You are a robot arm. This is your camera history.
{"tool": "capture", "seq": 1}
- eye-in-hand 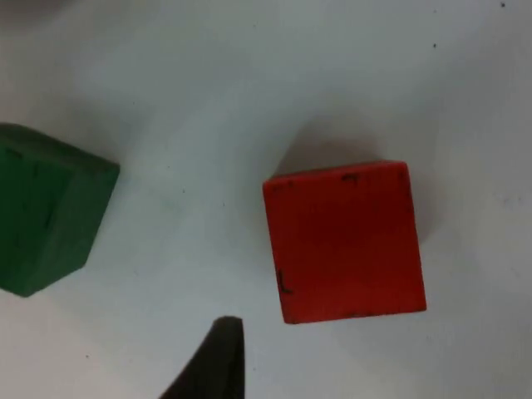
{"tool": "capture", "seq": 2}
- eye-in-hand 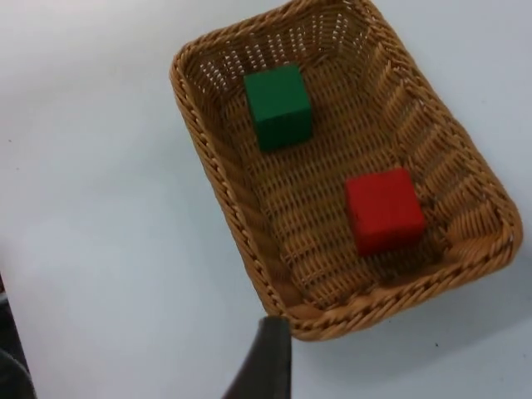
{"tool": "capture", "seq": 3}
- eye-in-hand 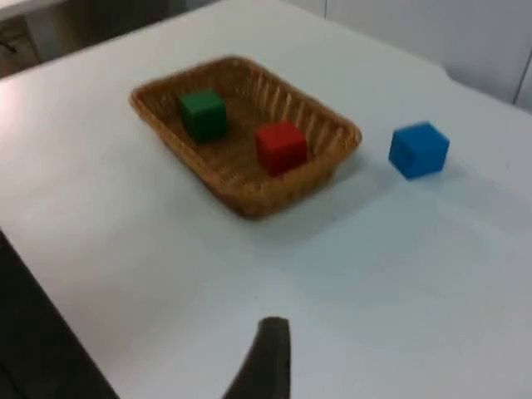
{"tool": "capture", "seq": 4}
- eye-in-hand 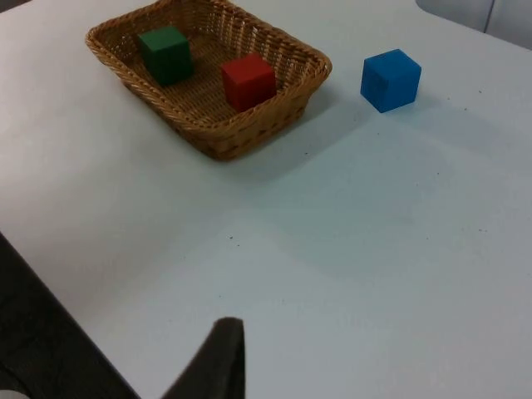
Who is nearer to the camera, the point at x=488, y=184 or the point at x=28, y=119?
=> the point at x=488, y=184
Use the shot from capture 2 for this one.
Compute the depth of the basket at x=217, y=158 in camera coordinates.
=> 412 millimetres
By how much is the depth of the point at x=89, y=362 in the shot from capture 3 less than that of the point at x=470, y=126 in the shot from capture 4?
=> 127 millimetres
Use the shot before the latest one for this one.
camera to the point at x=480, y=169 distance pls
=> 649 millimetres
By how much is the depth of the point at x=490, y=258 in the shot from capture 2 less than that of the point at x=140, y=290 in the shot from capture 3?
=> 175 millimetres
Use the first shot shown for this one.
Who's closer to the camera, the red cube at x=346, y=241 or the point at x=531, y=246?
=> the red cube at x=346, y=241
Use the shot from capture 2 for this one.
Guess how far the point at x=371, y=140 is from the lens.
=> 463 millimetres
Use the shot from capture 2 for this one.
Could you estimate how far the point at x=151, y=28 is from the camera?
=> 554 millimetres
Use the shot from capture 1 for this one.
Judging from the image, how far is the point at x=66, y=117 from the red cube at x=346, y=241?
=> 135 millimetres
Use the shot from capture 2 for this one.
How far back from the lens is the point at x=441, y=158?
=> 410 millimetres
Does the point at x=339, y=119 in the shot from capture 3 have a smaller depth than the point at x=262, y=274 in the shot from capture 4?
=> no
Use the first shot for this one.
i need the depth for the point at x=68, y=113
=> 222 millimetres
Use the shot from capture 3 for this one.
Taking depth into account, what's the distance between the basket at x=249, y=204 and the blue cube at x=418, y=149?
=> 215 millimetres
